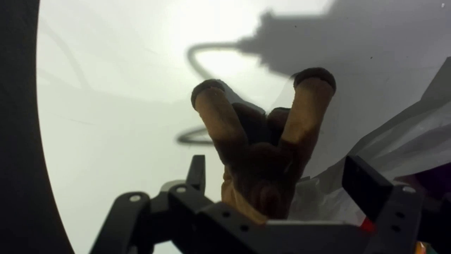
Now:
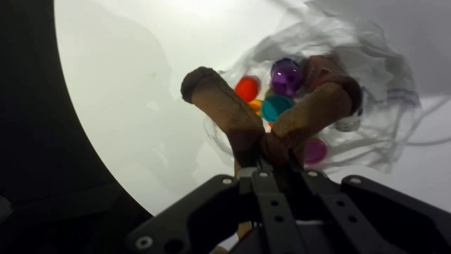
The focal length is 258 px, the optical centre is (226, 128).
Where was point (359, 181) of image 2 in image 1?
on the gripper
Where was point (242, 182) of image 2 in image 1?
on the gripper
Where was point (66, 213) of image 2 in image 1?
out of view
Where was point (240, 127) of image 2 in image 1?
moved
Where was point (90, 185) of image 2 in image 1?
out of view
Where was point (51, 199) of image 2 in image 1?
out of view
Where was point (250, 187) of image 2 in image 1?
on the gripper
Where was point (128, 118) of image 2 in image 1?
out of view
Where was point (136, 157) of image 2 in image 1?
out of view
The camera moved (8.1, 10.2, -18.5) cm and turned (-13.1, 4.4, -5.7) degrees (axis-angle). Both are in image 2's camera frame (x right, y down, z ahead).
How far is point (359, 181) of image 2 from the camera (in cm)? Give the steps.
Match in image 1: it moves with the camera, so can't triangulate
Estimated depth ≈ 11.9 cm
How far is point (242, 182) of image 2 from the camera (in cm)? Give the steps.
Match in image 1: it moves with the camera, so can't triangulate
Estimated depth ≈ 13.0 cm
